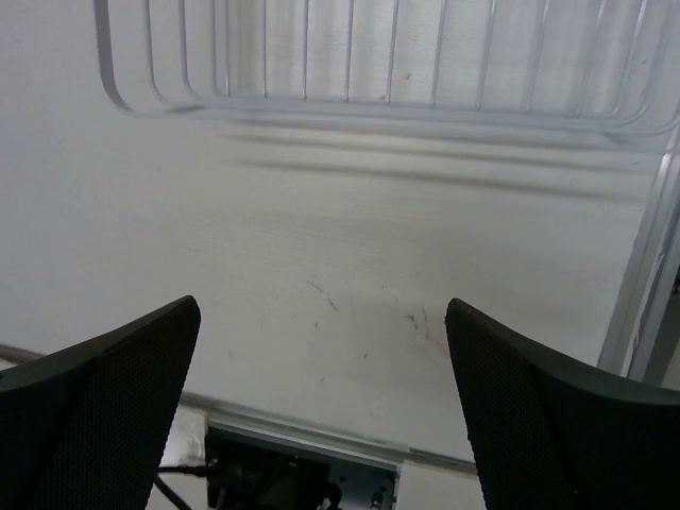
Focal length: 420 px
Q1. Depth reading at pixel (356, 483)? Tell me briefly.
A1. About 40.7 centimetres.

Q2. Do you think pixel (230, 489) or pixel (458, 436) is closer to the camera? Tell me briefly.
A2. Looks like pixel (458, 436).

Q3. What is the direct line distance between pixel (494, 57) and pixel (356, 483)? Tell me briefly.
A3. Estimated: 38.9 centimetres.

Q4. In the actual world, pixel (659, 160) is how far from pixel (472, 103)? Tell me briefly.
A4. About 12.9 centimetres.

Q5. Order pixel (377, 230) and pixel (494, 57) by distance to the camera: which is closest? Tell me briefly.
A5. Pixel (494, 57), I think.

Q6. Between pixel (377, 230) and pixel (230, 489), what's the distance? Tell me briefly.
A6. ~33.2 centimetres

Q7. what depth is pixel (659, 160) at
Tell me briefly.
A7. The depth is 27.4 centimetres.

